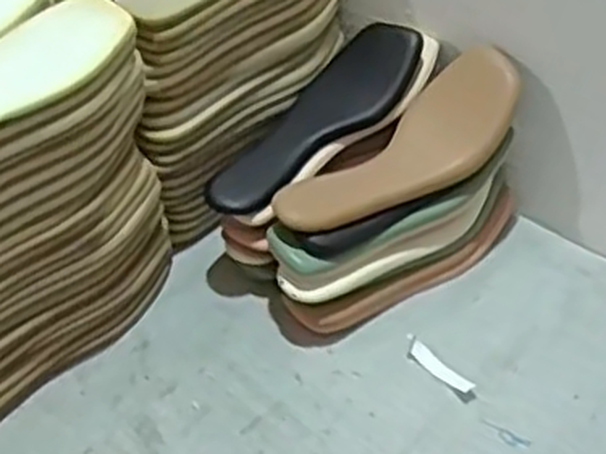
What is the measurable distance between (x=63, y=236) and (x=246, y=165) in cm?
16.6

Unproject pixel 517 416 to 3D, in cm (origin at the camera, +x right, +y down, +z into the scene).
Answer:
(15.8, 13.9, 70.1)

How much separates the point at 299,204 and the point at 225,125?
108 mm

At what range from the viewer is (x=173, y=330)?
2.563 ft

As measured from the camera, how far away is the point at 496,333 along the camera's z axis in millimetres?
758

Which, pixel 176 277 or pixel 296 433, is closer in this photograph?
pixel 296 433

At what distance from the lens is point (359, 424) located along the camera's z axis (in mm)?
704

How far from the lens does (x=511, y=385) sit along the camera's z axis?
0.72m

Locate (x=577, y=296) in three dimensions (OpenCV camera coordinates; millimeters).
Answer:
(227, 57, 783)

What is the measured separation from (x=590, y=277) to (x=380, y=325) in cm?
18.8

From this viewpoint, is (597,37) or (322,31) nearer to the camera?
(597,37)

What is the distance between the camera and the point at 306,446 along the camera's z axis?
69.4 centimetres

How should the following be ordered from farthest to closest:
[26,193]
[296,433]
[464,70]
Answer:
[464,70]
[296,433]
[26,193]

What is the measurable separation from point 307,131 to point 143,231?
161 millimetres

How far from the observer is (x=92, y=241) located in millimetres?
697

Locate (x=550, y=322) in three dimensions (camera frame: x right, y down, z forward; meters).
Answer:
(0.200, 0.077, 0.766)

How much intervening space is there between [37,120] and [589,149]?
43.9cm

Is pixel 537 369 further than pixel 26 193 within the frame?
Yes

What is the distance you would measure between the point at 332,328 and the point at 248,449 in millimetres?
119

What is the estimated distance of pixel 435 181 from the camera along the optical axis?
753mm

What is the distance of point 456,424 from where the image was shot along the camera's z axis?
2.287ft

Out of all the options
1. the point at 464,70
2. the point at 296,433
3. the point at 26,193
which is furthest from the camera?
the point at 464,70

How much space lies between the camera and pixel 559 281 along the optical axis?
0.80 meters
